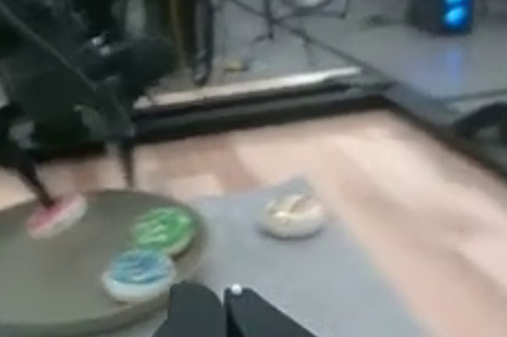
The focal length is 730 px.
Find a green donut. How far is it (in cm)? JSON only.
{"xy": [161, 233], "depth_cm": 54.1}
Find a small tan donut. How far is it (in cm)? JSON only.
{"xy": [295, 217], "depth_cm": 55.7}
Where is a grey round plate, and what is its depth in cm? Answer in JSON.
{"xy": [23, 282], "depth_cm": 52.7}
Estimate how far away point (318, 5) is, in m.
4.631
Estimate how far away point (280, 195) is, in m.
0.632
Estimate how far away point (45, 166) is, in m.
0.747
